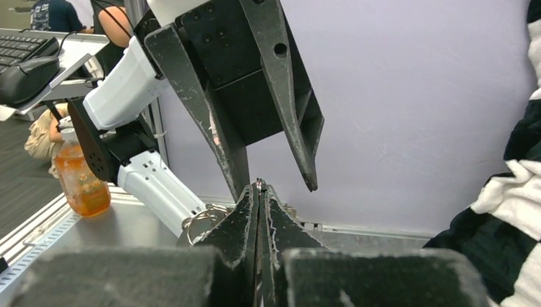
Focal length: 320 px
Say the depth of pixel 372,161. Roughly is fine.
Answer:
around 69 cm
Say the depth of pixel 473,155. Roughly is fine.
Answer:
around 65 cm
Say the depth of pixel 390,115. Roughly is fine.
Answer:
around 64 cm
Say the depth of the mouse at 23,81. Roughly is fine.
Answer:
around 43 cm
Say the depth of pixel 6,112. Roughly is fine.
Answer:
around 42 cm
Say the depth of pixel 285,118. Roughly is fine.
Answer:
around 18 cm
